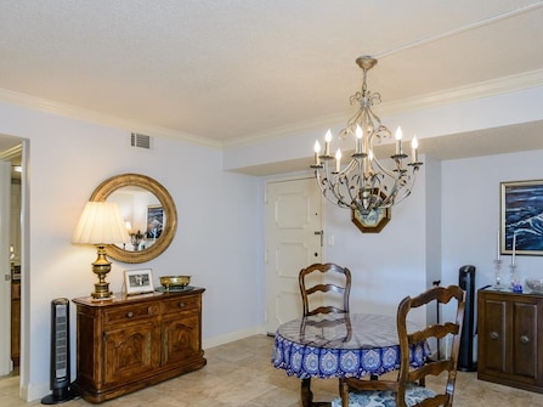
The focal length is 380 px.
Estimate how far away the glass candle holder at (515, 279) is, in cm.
363.1
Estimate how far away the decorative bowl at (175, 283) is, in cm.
373.7
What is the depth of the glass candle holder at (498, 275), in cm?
369.3
